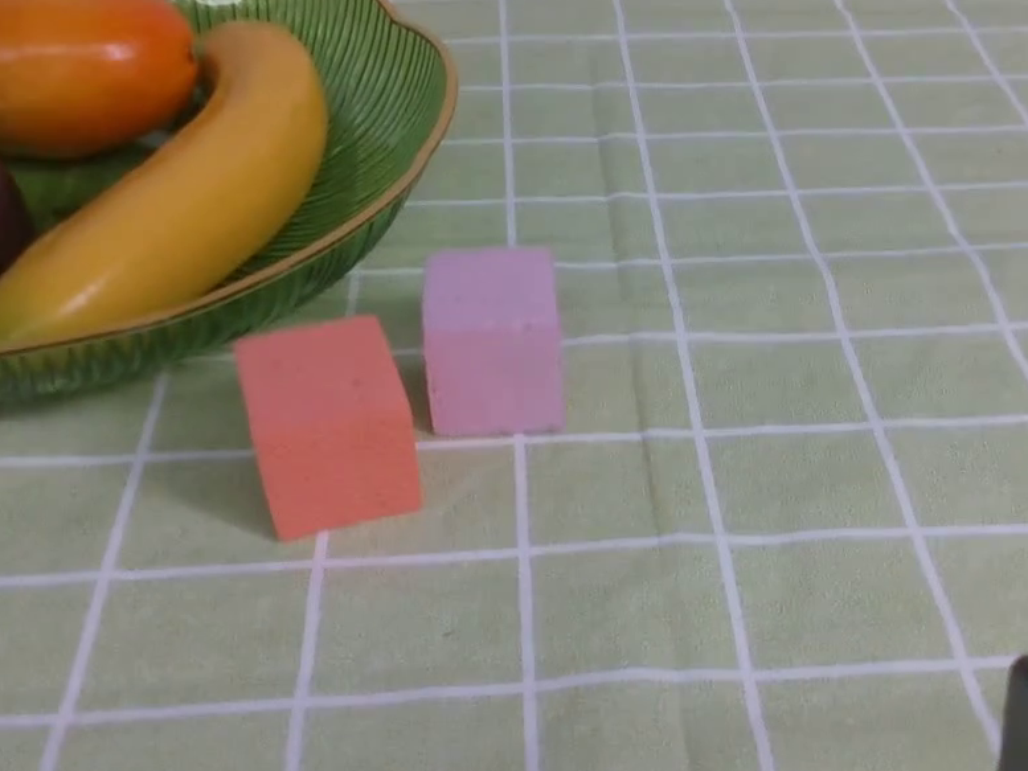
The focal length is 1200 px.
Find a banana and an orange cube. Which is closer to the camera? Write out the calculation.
Banana: pixel (196, 208), depth ~ 33.7 cm
Orange cube: pixel (319, 373), depth ~ 27.8 cm
Comparison: 27.8 < 33.7
Closer to the camera: orange cube
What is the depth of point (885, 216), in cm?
39.2
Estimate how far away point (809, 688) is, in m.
0.257
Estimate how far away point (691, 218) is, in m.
0.390
